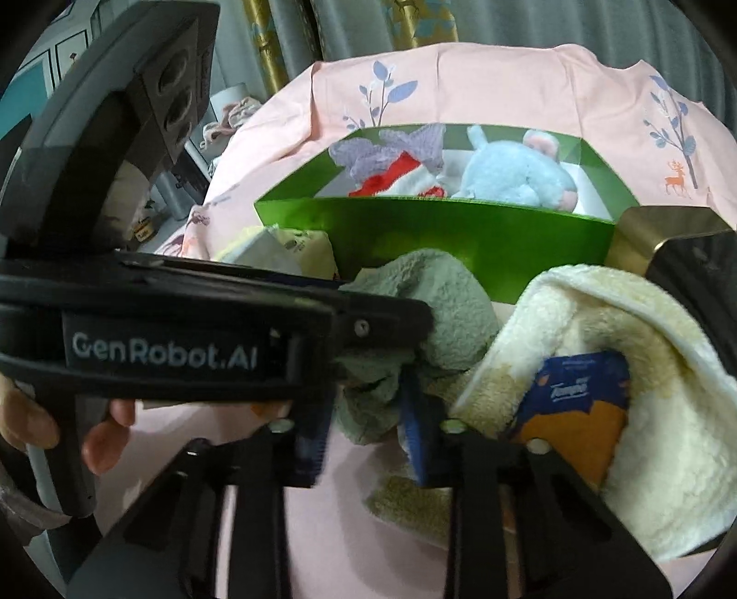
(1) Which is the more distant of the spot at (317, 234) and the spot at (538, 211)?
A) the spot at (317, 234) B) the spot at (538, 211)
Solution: A)
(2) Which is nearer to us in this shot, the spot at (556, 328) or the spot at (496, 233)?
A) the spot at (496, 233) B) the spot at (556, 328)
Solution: B)
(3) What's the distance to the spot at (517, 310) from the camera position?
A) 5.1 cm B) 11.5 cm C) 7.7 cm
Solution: B)
